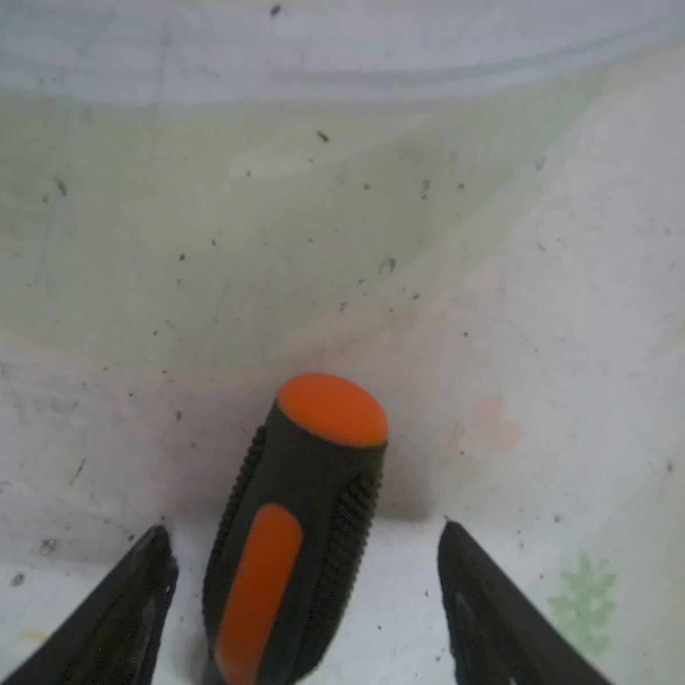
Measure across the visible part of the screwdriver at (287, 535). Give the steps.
Actual span ≈ 2.8 cm
Opposite edges: (222, 516), (361, 557)
Span in pixels = √((361 − 222)² + (557 − 516)²) = 145 px
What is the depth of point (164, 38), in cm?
7.8
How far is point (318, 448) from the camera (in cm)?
6.9
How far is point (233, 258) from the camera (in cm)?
8.7
